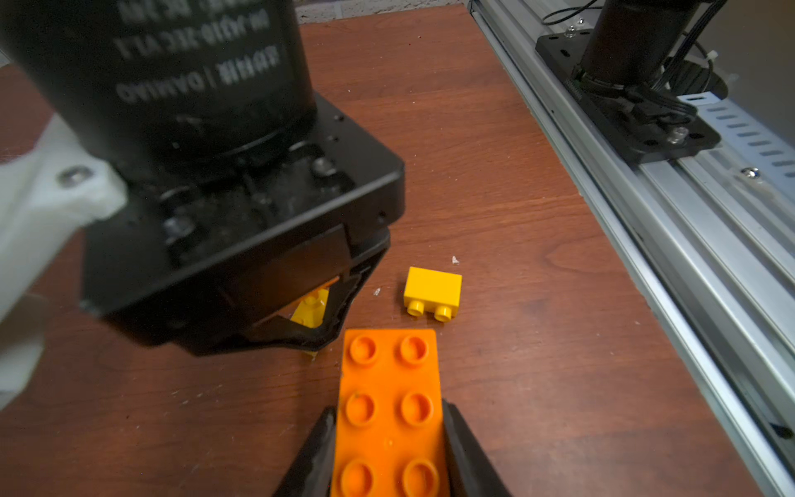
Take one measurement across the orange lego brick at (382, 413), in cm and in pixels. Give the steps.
Actual span ≈ 3.0 cm
Endpoints: (337, 413), (442, 413)
Span in the image = 442 − 337 = 105 px
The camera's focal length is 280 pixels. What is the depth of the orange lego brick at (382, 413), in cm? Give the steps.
Depth = focal length × actual span / span in the image = 280 × 3.0 / 105 = 8.0 cm
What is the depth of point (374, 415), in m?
0.08
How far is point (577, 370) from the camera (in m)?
0.15
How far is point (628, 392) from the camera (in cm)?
14.1
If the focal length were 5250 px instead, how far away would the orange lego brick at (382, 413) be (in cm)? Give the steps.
Depth = focal length × actual span / span in the image = 5250 × 3.0 / 105 = 150.0 cm
